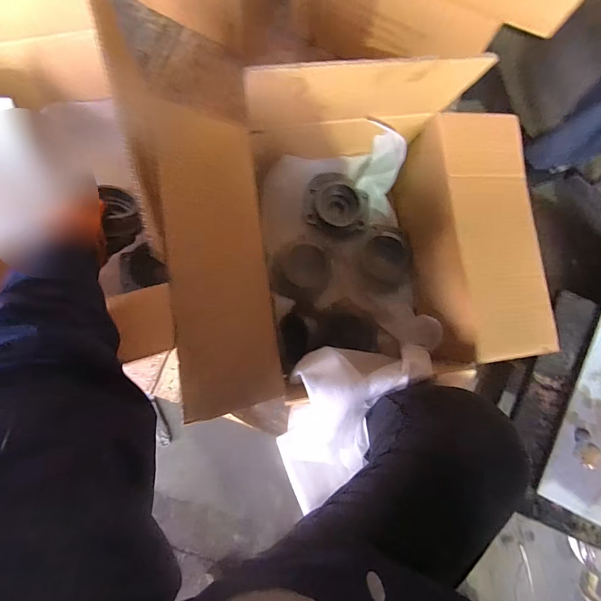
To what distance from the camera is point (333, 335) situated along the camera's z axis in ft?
2.014

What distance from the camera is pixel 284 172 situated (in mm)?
676

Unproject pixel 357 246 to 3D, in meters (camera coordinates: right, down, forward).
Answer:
(0.111, -0.106, 0.686)

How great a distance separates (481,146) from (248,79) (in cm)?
36.1

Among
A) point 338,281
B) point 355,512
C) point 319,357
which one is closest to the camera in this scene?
point 355,512

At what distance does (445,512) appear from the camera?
13.83 inches

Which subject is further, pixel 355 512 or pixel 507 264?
pixel 507 264

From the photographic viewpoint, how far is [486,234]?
51.8 cm

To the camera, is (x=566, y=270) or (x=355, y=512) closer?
(x=355, y=512)

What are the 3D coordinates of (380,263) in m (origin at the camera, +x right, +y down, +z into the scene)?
(0.156, -0.071, 0.678)

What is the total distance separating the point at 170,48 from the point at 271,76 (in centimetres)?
51.9

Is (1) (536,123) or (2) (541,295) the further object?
(1) (536,123)

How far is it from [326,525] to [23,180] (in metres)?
0.613

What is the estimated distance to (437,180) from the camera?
54.3 cm

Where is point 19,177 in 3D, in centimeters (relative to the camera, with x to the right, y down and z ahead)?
(-40.3, -17.6, 50.2)

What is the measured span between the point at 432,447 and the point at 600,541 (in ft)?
1.380

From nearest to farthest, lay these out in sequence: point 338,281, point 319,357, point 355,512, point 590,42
1. point 355,512
2. point 319,357
3. point 338,281
4. point 590,42

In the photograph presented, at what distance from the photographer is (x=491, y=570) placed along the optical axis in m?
0.785

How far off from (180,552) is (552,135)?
111.1 cm

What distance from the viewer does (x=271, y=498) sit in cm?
73.3

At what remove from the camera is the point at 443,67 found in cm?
38.9

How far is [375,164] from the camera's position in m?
0.627

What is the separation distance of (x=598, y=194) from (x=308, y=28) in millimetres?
910
